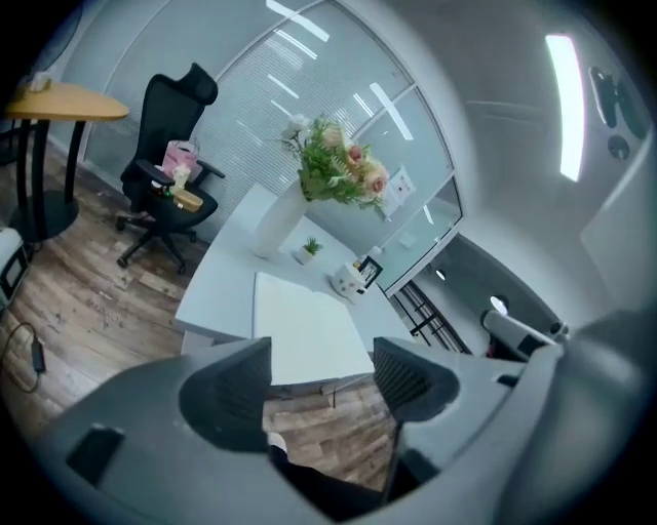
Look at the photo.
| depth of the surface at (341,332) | 34 cm. |
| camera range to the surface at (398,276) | 245 cm. |
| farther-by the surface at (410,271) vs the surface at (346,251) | 118 cm. |
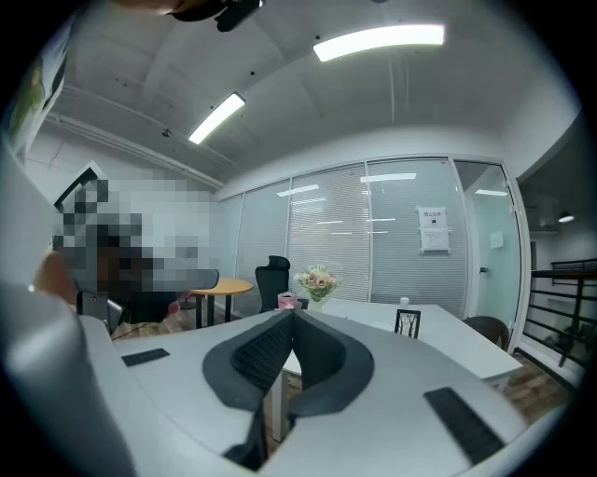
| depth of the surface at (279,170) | 227 cm. |
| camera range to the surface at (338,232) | 163 cm. |
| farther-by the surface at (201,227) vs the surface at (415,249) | 174 cm. |
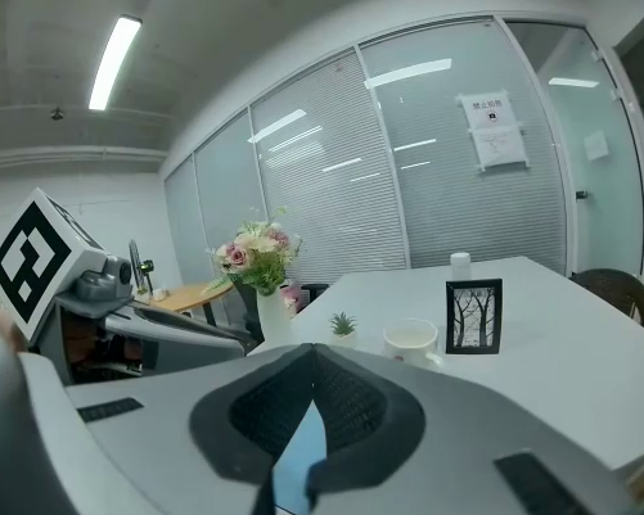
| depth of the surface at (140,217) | 231 cm. |
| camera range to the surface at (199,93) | 178 cm. |
